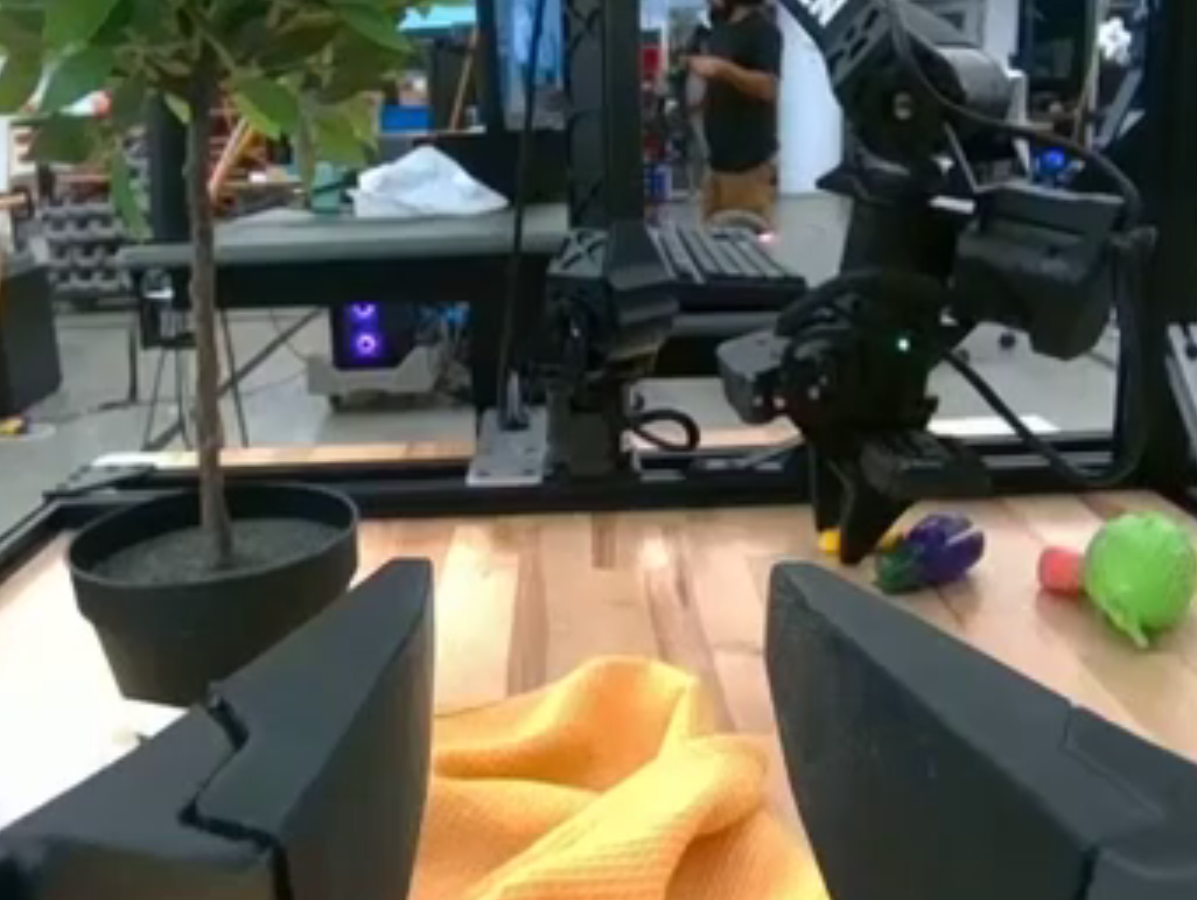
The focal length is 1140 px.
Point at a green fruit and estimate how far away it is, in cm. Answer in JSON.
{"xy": [1139, 569], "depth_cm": 55.9}
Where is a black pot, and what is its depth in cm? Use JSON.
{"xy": [190, 628], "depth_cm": 45.8}
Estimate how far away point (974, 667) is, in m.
0.08
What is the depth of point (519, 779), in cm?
40.7
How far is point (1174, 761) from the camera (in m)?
0.07
